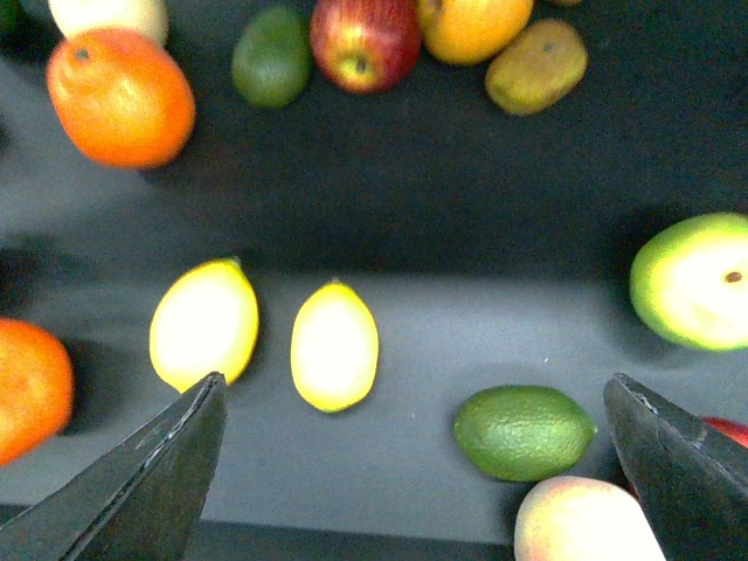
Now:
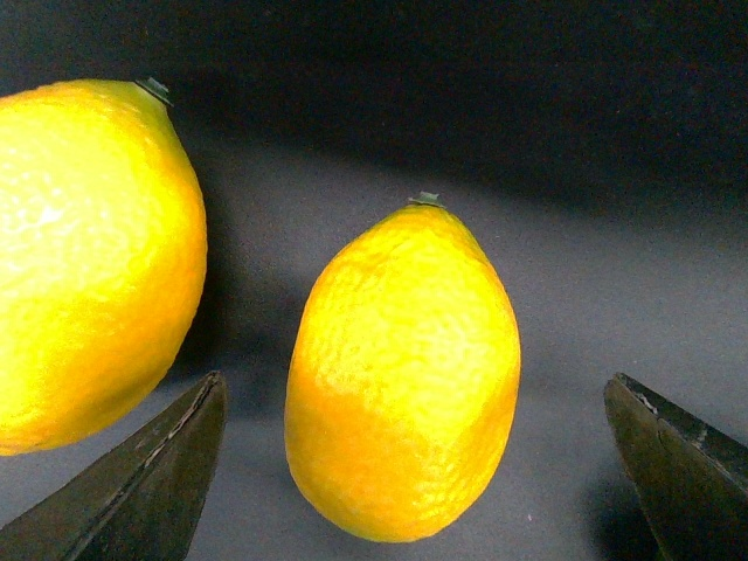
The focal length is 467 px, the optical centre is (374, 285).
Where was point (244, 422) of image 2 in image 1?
[286, 392]
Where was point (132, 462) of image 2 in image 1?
on the gripper
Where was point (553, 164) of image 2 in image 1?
[404, 260]
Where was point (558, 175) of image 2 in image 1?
[406, 264]
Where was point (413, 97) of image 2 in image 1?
[340, 243]
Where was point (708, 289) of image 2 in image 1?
[483, 301]
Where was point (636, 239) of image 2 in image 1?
[446, 285]
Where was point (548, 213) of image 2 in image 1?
[405, 281]
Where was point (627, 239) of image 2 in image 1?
[442, 286]
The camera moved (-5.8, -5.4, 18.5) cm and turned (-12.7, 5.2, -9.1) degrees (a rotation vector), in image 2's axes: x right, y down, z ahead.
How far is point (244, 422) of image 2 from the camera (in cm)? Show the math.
Same point in image 1: (286, 392)
Lens distortion: small
With the camera's turn undone = (286, 392) rotated by (12.7, -5.2, 9.1) degrees = (236, 270)
Disparity in y = 270 - 422 = -152 px
Pixels from centre = 270 - 285 = -15 px
Depth = (focal length * move down - pixels from centre * move ahead) / disparity = (467 * (-5.4) - (-15) * 18.5) / (-152) = (-2521.8 - (-277.5)) / (-152) = -2244.3 / (-152) = 14.8 cm
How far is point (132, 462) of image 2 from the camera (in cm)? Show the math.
Same point in image 1: it moves with the camera, so can't triangulate
Depth ≈ 7.1 cm
